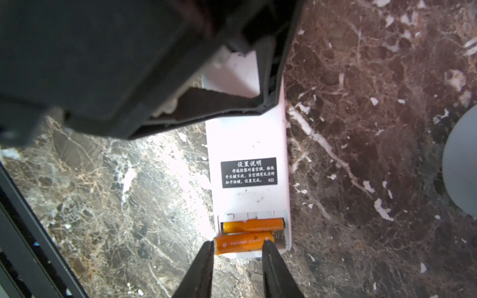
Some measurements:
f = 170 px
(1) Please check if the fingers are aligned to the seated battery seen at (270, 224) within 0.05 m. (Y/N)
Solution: Y
